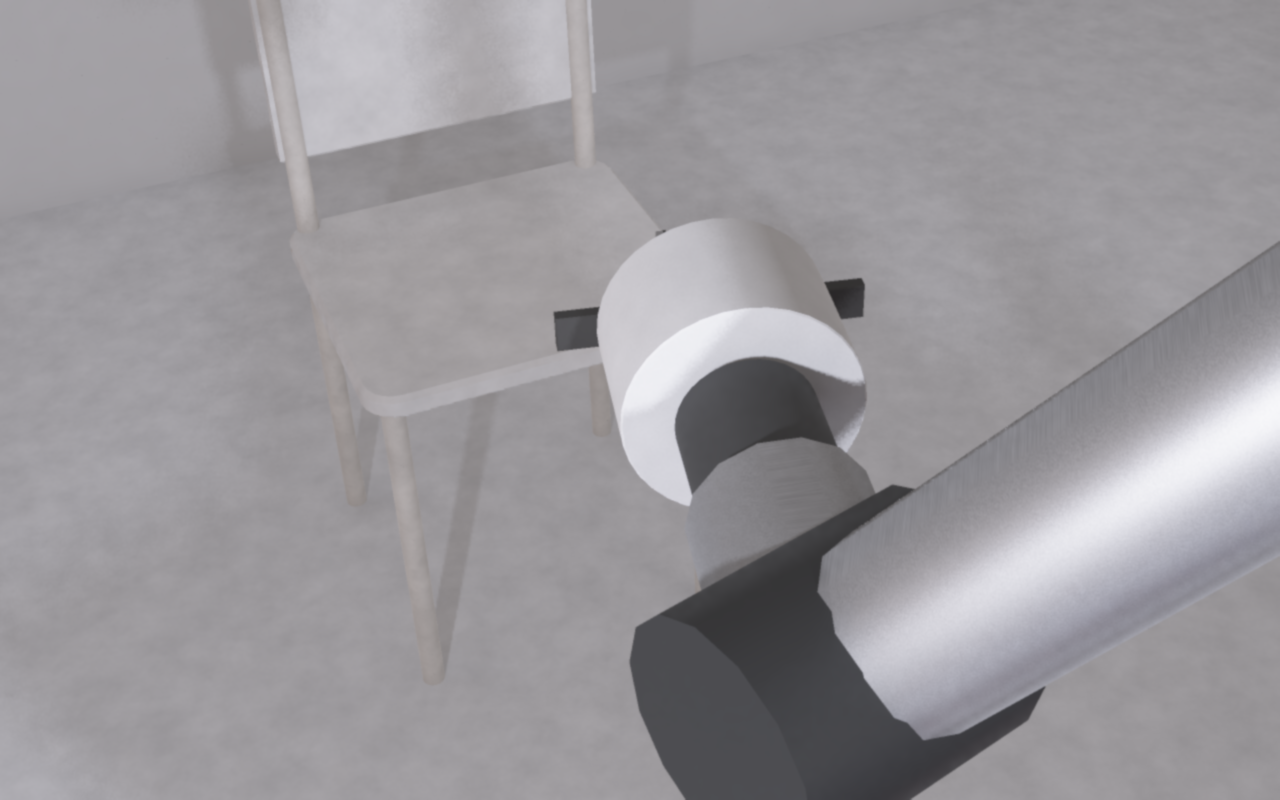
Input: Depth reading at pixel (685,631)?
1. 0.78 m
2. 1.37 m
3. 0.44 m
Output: 3
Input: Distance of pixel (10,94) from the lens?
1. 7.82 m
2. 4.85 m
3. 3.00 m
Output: 3
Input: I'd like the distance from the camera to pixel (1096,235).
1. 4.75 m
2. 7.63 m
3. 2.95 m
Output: 3
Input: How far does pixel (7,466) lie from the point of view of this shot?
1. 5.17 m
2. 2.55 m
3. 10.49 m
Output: 2
